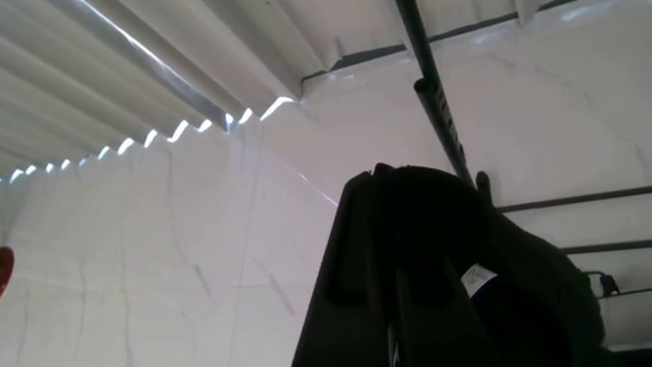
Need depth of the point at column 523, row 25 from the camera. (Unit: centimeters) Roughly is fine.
about 132 centimeters
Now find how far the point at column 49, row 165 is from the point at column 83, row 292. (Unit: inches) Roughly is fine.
about 38 inches
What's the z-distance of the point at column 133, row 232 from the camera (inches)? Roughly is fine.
about 73 inches
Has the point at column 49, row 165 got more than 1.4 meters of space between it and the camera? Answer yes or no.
yes
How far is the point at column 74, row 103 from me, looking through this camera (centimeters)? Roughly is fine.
about 180 centimeters
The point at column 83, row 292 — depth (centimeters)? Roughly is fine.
about 188 centimeters
